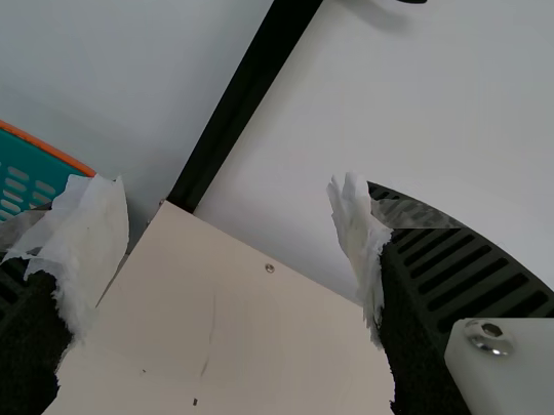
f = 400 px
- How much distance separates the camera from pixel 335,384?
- 496mm
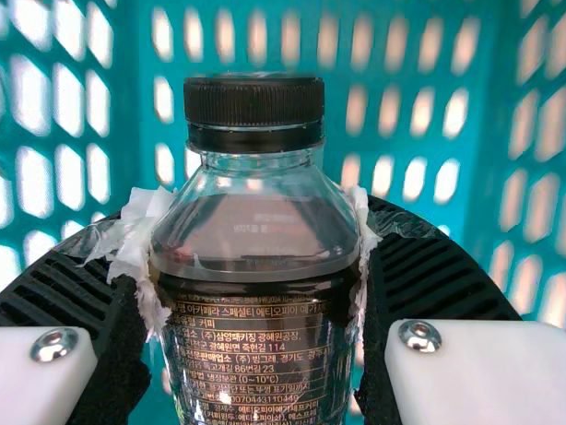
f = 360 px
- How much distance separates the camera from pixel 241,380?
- 96mm
